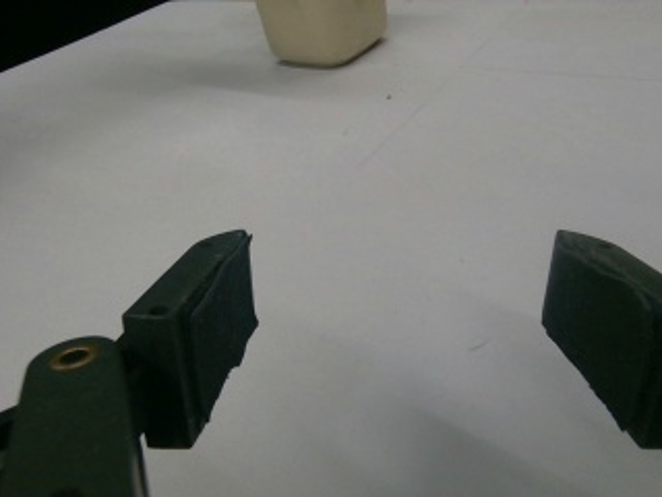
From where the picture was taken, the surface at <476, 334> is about 5.7 in away.
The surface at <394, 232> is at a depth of 7.5 in.
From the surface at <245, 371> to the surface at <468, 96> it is 8.2 in.
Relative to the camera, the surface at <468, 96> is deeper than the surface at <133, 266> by 2.2 in.
